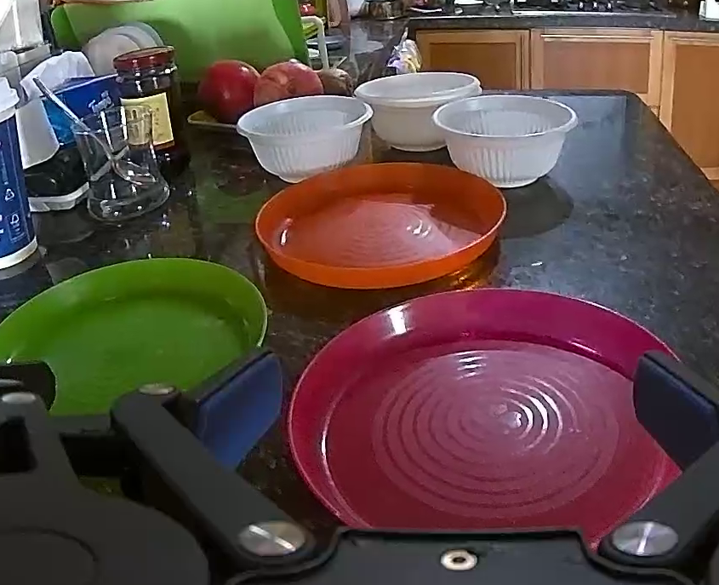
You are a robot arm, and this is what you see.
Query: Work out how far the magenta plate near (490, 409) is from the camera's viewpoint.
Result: From the lens, the magenta plate near (490, 409) is about 30.9 cm away.
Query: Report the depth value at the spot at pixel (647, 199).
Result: In this image, the depth of the spot at pixel (647, 199) is roughly 50.5 cm.
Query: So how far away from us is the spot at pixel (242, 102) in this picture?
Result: As far as I can tell, the spot at pixel (242, 102) is 73.3 cm from the camera.
